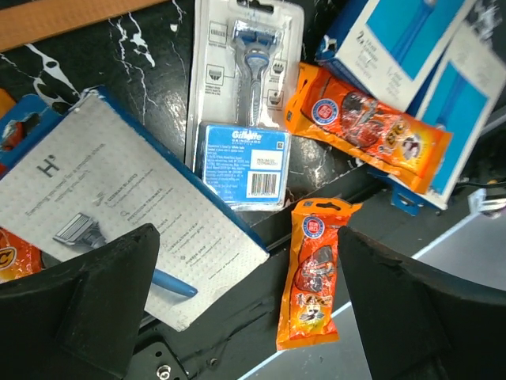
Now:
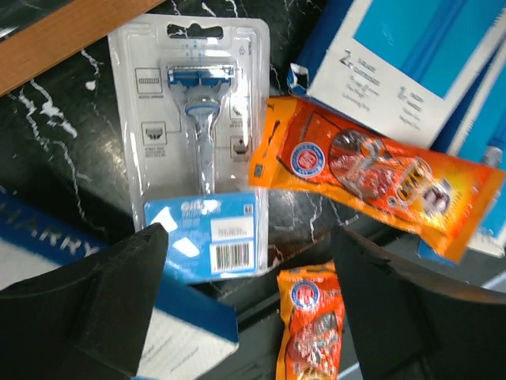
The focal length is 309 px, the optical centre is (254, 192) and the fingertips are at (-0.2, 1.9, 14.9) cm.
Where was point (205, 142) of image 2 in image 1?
[257, 85]
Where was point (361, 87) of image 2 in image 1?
[367, 60]
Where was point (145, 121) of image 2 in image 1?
[209, 63]
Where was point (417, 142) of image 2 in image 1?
[398, 108]
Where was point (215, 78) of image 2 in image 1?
[267, 39]
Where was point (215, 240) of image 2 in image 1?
[253, 167]
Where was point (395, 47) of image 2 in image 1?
[389, 36]
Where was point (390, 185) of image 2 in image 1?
[380, 136]
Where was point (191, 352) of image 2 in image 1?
[232, 258]
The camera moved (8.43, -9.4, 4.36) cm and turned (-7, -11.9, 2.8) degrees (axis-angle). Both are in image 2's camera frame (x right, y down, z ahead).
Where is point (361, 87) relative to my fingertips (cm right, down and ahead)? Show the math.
Match in image 1: (367, 60)
Lens distortion: small
Corrected for the turn = (367, 60) rotated by (7, 11.9, -2.8) degrees = (449, -14)
Parallax in y = -14 − 87 = -101 px
Pixels from centre = -14 − 192 = -206 px
Depth = (focal length × move down − pixels from centre × move ahead) / parallax = (309 × (-9.4) − (-206) × 4.36) / (-101) = (-2904.6 − (-898.16)) / (-101) = -2006.44 / (-101) = 19.9 cm
Right of the camera = (x − centre x) × depth / focal length = (361 − 254) × 19.9 / 309 = 6.9 cm
Down from the camera = (y − centre y) × depth / focal length = (87 − 192) × 19.9 / 309 = -6.8 cm
Offset = (right, down, depth) − fingertips = (6.9, -6.8, 19.9) − (-0.2, 1.9, 14.9) = (7.1, -8.7, 5.0) cm
Is that point where the fingertips would close? no
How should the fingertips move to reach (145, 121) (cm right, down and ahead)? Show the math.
Match in image 1: (209, 63)
Lens distortion: small
Corrected for the turn = (209, 63) rotated by (7, 11.9, -2.8) degrees = (265, 19)
Parallax in x = 265 − 145 = 120 px
Pixels from centre = 265 − 254 = 11 px
Depth = (focal length × move right − pixels from centre × move ahead) / parallax = (309 × 8.43 − 11 × 4.36) / 120 = (2604.87 − 47.96) / 120 = 2556.91 / 120 = 21.3 cm
Right of the camera = (x − centre x) × depth / focal length = (145 − 254) × 21.3 / 309 = -7.5 cm
Down from the camera = (y − centre y) × depth / focal length = (121 − 192) × 21.3 / 309 = -4.9 cm
Offset = (right, down, depth) − fingertips = (-7.5, -4.9, 21.3) − (-0.2, 1.9, 14.9) = (-7.3, -6.8, 6.4) cm
Is that point where the fingertips would close? no
